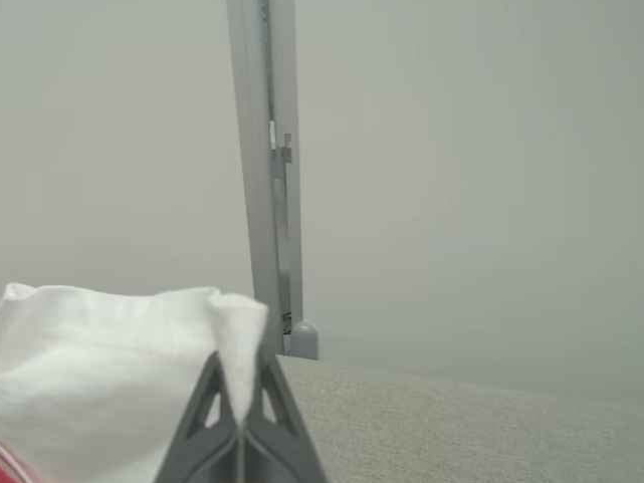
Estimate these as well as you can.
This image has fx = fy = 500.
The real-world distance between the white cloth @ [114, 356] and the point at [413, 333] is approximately 573 mm.
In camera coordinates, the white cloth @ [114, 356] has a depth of 122 mm.
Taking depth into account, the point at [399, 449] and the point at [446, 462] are 28 mm apart.
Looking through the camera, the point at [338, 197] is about 631 mm away.
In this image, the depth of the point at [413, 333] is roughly 662 mm.
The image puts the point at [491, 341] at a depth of 636 mm.
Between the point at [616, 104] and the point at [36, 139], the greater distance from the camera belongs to the point at [36, 139].
